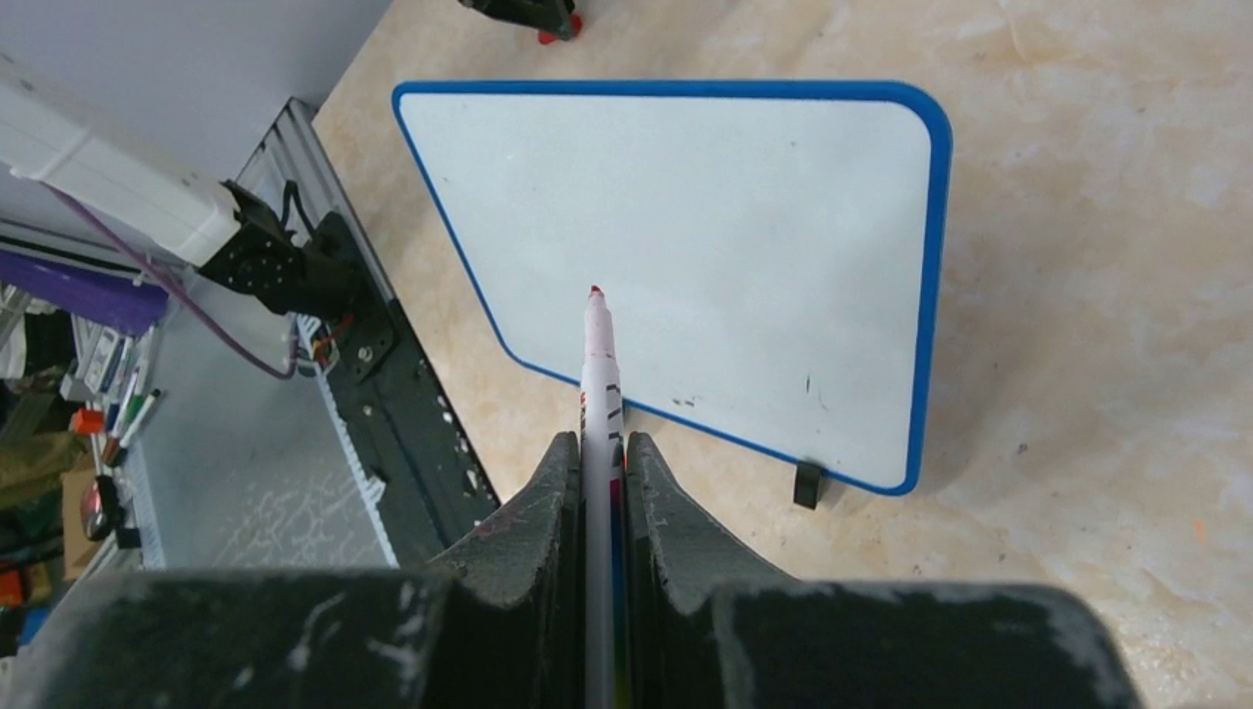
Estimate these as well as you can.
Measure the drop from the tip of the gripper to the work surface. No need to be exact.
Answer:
10 inches
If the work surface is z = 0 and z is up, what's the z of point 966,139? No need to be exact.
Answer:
0 inches
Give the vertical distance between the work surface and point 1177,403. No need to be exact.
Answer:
0 inches
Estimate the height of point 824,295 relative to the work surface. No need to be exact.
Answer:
5 inches
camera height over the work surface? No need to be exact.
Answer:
15 inches
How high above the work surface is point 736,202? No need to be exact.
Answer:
6 inches
